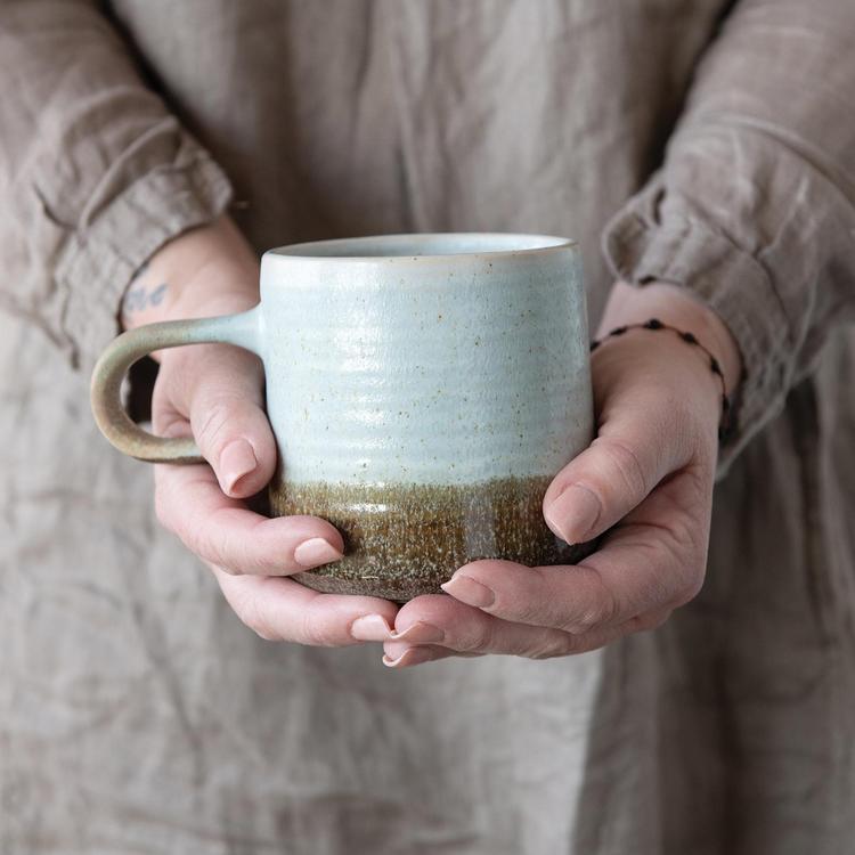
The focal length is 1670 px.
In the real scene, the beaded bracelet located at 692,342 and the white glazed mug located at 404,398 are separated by 12.0 cm, point to point.
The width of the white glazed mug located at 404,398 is 9.2 cm.
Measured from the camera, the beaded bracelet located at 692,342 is 50.0 cm away.
